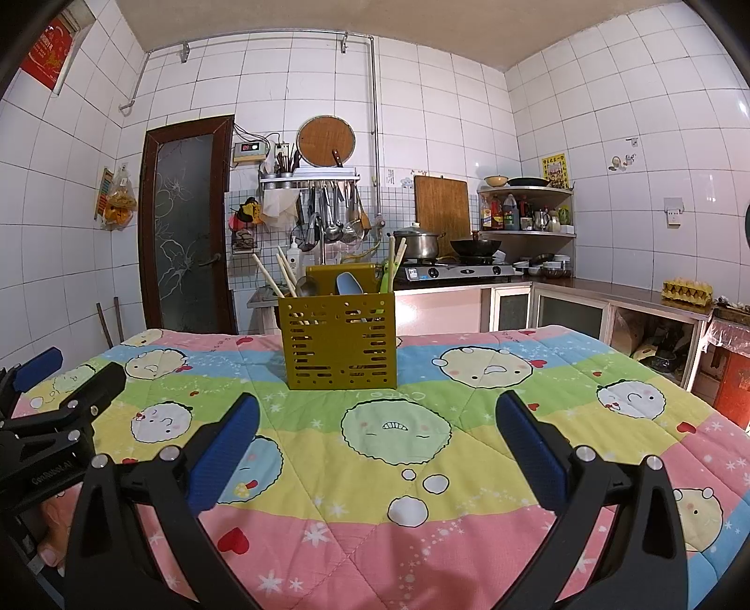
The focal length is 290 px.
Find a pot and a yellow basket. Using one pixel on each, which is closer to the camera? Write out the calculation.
Pot: pixel (420, 242), depth: about 148.1 cm
Yellow basket: pixel (340, 339), depth: about 37.2 cm
Compare the depths: 37.2 < 148.1
Closer: yellow basket
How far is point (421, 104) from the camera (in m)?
1.739
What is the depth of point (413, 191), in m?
1.840
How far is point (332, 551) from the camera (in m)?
0.138
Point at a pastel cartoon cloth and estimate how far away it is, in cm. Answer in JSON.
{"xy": [357, 499], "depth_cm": 18.9}
